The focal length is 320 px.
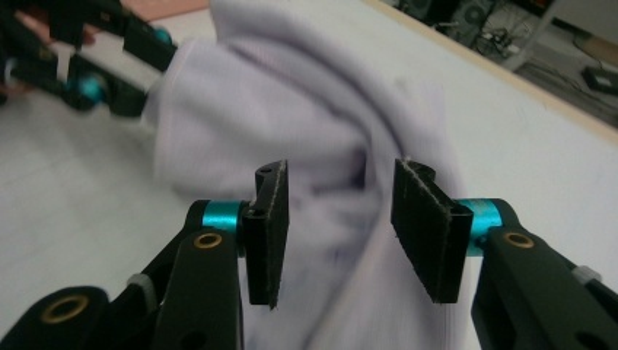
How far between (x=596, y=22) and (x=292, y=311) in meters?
1.950

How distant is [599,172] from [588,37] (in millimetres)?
2286

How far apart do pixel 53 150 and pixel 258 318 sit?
7.24 inches

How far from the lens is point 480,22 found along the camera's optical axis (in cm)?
143.0

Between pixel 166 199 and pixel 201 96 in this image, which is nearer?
pixel 201 96

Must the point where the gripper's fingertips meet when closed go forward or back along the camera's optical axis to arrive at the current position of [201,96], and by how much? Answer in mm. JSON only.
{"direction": "forward", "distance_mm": 47}

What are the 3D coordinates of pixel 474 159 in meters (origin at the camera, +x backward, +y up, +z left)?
(-0.268, 0.014, -0.142)

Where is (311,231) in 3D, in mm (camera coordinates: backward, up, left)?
(-189, -33, -2)

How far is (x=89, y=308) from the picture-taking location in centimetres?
5.2

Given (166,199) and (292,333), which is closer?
(292,333)

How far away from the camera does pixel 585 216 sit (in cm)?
24.6

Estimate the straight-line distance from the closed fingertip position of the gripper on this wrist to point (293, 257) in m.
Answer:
0.082

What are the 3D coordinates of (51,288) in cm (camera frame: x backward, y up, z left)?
(-16.3, -5.8, 13.3)

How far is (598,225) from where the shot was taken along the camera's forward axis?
242mm

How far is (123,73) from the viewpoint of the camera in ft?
0.917

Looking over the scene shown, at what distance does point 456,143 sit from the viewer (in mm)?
279

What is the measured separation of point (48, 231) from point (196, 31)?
0.806 ft

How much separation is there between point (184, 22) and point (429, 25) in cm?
148.9

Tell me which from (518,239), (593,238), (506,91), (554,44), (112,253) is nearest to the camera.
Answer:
(518,239)

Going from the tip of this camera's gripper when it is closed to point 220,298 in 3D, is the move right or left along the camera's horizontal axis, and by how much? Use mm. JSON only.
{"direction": "left", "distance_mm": 24}

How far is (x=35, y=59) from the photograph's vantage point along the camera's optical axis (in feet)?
0.504

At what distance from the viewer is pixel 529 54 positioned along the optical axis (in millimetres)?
1773

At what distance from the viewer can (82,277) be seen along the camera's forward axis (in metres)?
0.168

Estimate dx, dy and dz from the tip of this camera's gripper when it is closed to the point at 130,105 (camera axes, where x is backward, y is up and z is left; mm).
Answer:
(-59, 47, 106)

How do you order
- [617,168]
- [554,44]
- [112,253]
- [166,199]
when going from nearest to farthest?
[112,253] → [166,199] → [617,168] → [554,44]

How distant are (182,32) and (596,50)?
2442 mm

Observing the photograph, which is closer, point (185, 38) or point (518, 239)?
point (518, 239)
